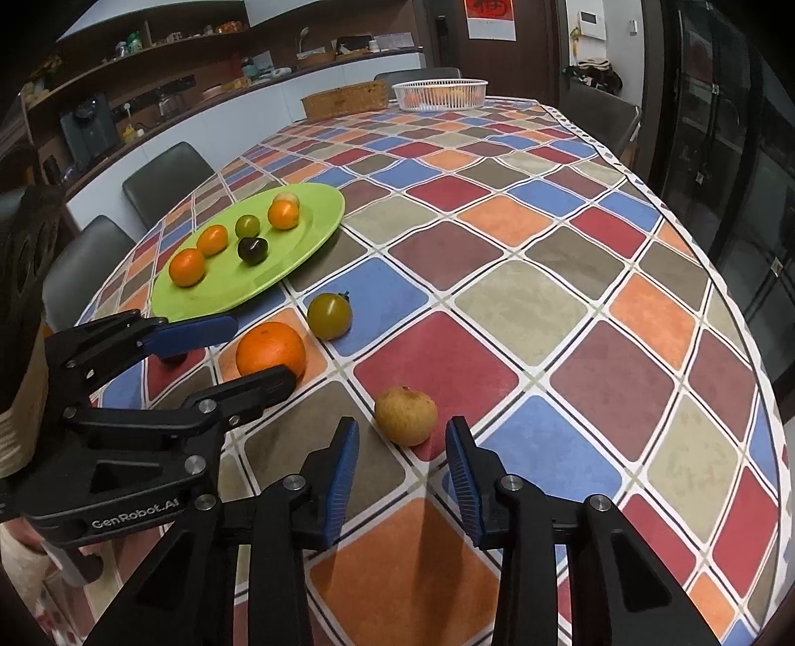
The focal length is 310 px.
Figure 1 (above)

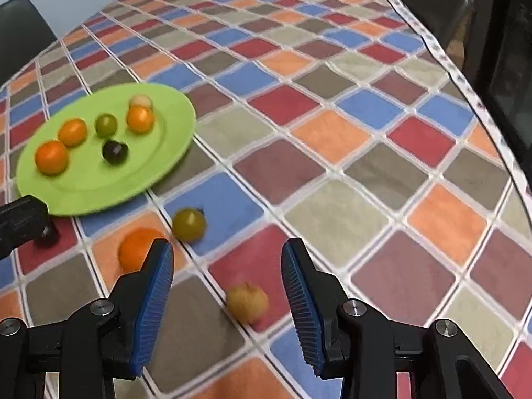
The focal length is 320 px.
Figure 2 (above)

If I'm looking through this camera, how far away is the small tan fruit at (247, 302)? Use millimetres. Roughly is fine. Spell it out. One hundred eighty-nine millimetres
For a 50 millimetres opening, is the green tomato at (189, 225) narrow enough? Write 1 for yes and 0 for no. 1
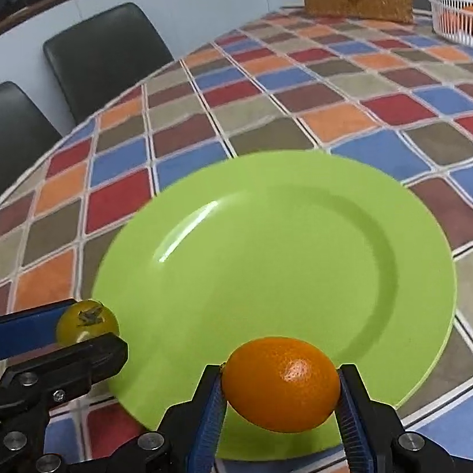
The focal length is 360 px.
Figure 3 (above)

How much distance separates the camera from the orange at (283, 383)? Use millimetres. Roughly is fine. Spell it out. One hundred five millimetres
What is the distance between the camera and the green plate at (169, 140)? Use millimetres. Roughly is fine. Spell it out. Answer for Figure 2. Three hundred thirty millimetres
